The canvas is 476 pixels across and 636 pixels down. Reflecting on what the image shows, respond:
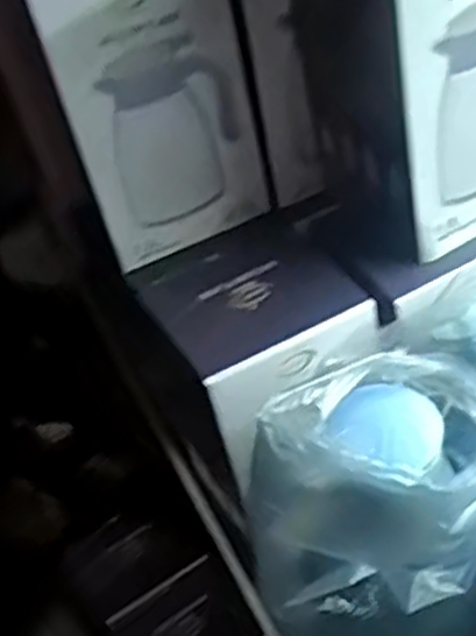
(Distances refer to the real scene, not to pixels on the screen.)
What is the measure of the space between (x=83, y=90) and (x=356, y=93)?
237 millimetres

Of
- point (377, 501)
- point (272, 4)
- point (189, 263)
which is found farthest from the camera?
point (189, 263)

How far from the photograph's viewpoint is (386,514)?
571mm

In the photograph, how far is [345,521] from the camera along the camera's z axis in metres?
0.576

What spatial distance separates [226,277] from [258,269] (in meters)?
0.030

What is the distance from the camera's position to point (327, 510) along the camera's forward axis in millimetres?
574

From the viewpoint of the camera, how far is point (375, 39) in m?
0.722

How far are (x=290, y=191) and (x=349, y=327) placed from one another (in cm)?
18.2

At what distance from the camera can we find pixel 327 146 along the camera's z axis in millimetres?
785

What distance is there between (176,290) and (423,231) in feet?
0.719

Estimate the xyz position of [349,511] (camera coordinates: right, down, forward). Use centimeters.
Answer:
(7.6, 13.2, 57.4)

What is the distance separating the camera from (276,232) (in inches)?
31.22

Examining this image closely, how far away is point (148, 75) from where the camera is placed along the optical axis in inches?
27.60

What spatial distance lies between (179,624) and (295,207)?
583 millimetres

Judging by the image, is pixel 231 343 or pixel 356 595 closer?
pixel 356 595

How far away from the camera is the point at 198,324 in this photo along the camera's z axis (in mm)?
717

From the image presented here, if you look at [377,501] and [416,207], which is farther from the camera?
[416,207]

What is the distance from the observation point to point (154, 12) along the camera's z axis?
2.201 ft

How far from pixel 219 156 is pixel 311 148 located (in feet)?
0.292

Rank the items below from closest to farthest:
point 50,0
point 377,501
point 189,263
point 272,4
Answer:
point 377,501, point 50,0, point 272,4, point 189,263

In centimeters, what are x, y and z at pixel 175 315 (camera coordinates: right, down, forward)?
(-5.3, -0.2, 73.2)

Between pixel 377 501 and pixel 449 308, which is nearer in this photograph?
pixel 377 501

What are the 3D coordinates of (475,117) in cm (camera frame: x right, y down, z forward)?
(18.4, -15.6, 65.6)
